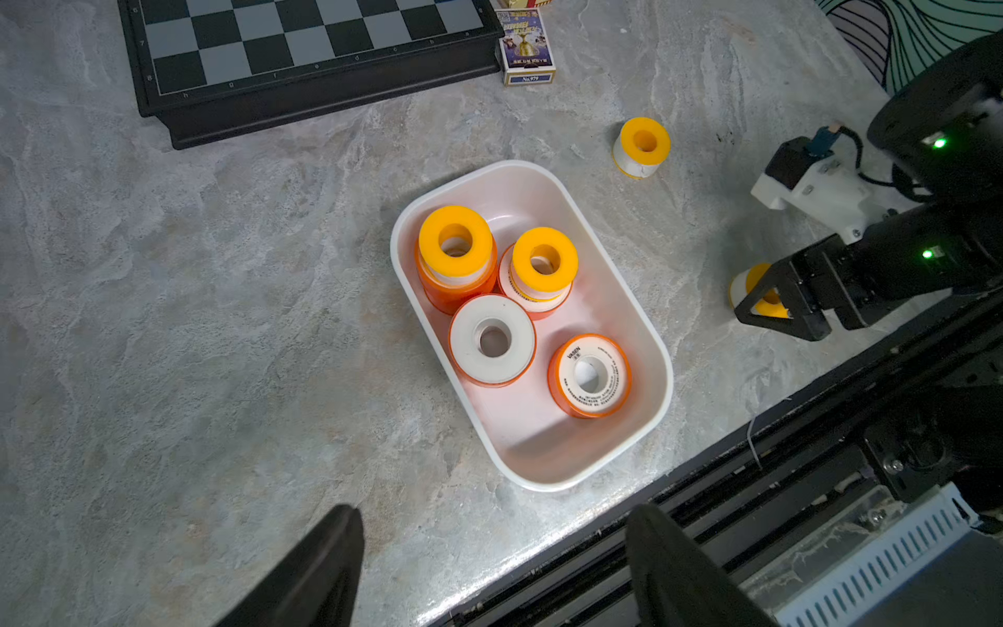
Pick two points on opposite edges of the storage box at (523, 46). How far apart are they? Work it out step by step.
Physical size ≈ 5.9 cm
Edge pixels: (500, 49), (549, 43)
Apparent size = sqrt((549 - 500)^2 + (49 - 43)^2) = 49 px
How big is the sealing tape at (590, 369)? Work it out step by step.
Physical size ≈ 7.5 cm
Edge pixels: (547, 375), (631, 375)
Apparent size = 631 - 547 = 84 px
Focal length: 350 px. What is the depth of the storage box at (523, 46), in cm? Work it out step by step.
Depth = focal length * physical size / apparent size = 350 * 5.9 / 49 = 42.1 cm
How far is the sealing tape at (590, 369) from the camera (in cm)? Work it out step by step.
Depth = focal length * physical size / apparent size = 350 * 7.5 / 84 = 31.2 cm
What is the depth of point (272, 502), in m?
0.284
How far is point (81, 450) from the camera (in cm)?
28.1
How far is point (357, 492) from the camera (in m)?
0.292
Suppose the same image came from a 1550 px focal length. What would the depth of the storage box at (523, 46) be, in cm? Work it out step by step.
Depth = focal length * physical size / apparent size = 1550 * 5.9 / 49 = 186.6 cm
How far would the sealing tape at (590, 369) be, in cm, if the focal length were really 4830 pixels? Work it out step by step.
Depth = focal length * physical size / apparent size = 4830 * 7.5 / 84 = 431.2 cm
